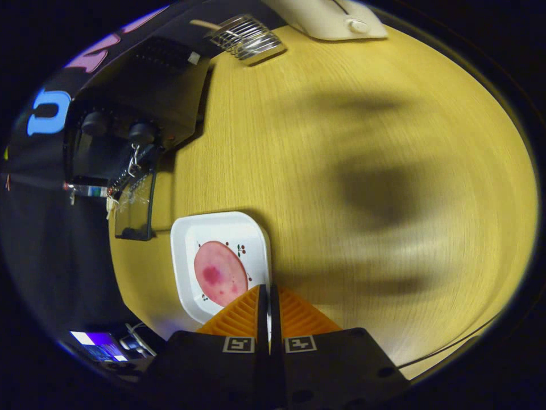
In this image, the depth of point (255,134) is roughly 17.8 cm.
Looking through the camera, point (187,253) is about 20.6 cm away.
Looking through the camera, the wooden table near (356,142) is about 13.3 cm away.
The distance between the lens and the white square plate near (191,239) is 20.6 cm.
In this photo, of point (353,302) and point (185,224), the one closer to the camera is point (353,302).
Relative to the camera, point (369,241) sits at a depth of 12.9 cm.
